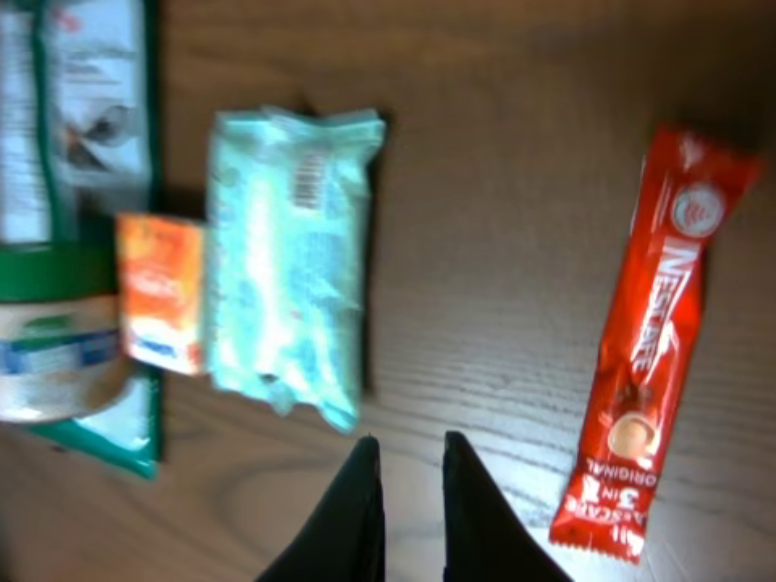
length the blue-green packet at column 290, row 196 please
[a] 13.3 centimeters
[b] 24.1 centimeters
[a] 13.3 centimeters
